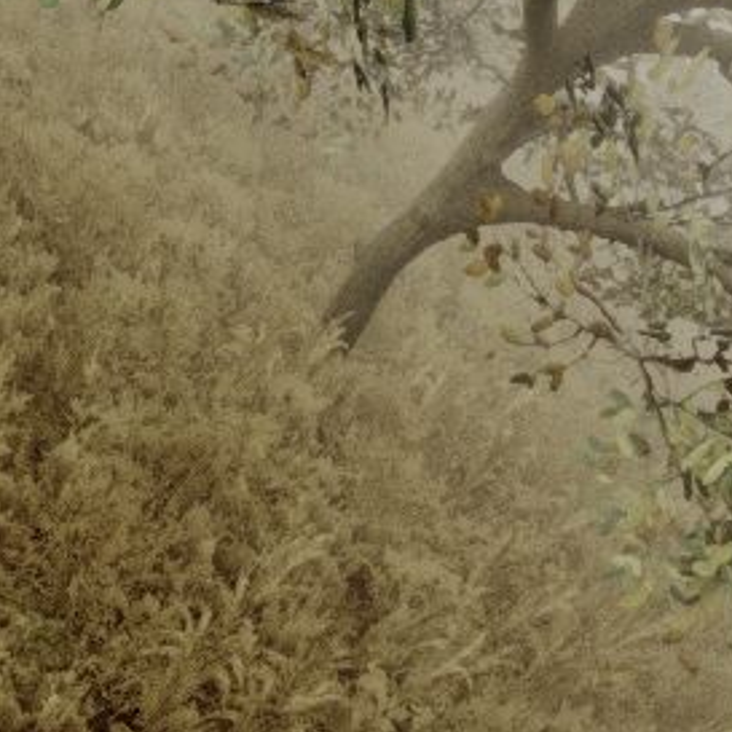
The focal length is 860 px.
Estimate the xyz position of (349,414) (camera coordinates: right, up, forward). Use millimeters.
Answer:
(-121, -346, 5554)

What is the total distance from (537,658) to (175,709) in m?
2.04

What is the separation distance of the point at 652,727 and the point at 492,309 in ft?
13.5

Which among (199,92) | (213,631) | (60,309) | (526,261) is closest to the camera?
(213,631)

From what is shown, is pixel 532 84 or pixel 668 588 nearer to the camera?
pixel 668 588

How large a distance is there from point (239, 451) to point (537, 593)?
2.05 meters

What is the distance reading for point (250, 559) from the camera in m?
4.05

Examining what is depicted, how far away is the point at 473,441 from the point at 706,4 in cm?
319

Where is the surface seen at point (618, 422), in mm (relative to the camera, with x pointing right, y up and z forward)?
(1257, -320, 4462)

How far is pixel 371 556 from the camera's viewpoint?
479 cm

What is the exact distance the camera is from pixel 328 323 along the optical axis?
19.7 ft

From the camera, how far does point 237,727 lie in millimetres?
3048

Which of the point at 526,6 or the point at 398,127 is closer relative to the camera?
the point at 526,6

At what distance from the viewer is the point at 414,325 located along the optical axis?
7156 millimetres

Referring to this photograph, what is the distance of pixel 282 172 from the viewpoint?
831 cm

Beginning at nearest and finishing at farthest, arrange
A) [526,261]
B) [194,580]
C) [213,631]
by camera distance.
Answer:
1. [213,631]
2. [194,580]
3. [526,261]

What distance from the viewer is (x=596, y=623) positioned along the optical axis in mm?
5550

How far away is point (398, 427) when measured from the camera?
5781 millimetres

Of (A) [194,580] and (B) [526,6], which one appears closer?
(A) [194,580]

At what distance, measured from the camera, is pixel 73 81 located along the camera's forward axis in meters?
7.29

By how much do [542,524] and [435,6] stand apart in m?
4.08

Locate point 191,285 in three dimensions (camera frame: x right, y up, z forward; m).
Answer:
(-1.19, 0.50, 5.79)

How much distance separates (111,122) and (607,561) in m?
5.15
